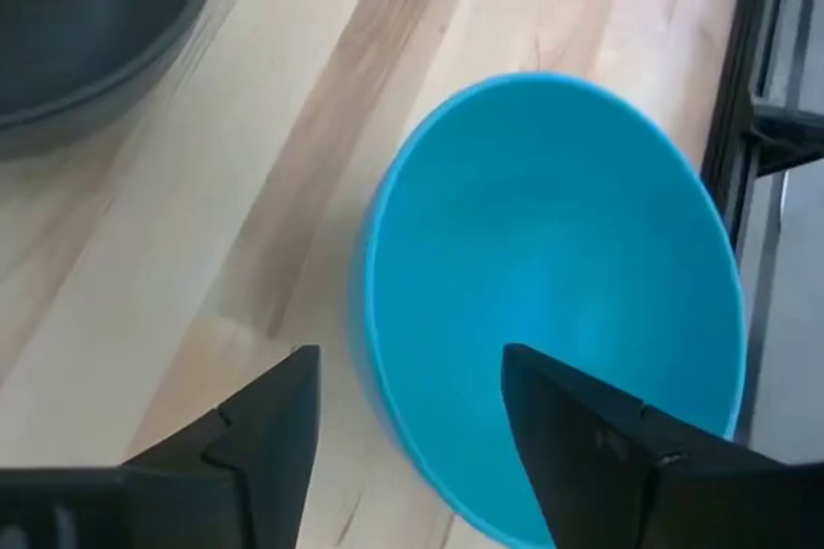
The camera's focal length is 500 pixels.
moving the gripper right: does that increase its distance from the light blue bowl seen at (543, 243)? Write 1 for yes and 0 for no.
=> 0
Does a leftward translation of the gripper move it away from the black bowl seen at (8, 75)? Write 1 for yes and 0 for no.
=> 0
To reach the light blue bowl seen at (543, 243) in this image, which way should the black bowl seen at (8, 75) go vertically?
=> Down.
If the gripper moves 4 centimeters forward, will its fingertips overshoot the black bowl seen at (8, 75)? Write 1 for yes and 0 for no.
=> 0
